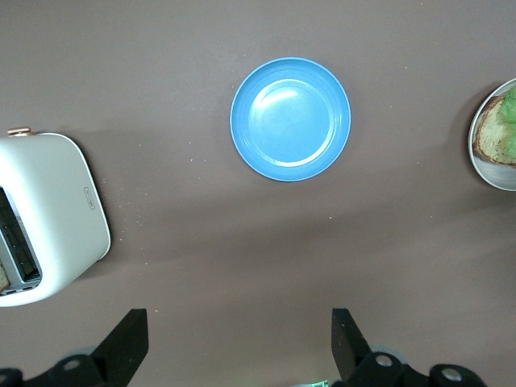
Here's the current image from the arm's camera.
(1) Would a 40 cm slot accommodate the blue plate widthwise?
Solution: yes
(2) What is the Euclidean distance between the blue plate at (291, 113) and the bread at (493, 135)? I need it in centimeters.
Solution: A string stretched from the blue plate at (291, 113) to the bread at (493, 135) would measure 34.2 cm.
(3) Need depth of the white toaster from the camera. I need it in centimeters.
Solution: Looking through the camera, the white toaster is about 41.0 cm away.
